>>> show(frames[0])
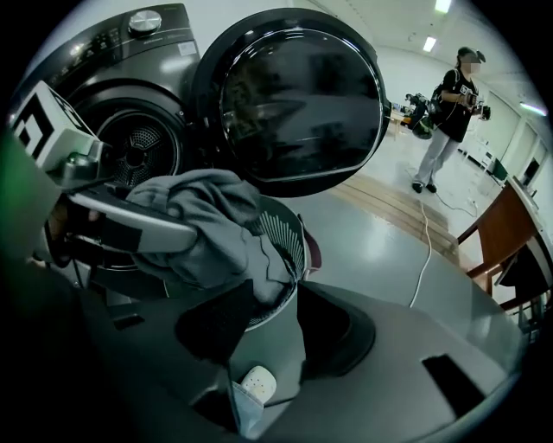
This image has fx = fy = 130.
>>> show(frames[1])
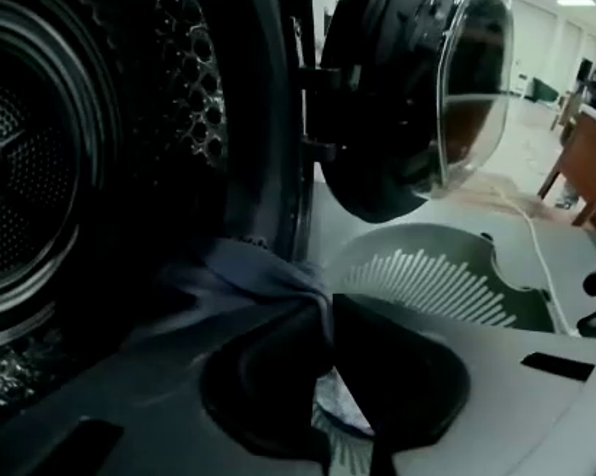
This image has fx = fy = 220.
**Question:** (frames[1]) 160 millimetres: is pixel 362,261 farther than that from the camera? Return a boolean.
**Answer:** true

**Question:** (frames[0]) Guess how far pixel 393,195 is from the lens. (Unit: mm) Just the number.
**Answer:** 831

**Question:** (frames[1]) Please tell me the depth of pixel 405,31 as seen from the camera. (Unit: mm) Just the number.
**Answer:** 111

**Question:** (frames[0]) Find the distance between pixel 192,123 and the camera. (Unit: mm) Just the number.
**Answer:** 218

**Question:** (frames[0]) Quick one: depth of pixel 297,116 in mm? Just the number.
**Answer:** 219

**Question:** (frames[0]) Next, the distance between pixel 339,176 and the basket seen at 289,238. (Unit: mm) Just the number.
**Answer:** 246

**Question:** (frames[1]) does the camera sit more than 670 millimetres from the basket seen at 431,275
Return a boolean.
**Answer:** false

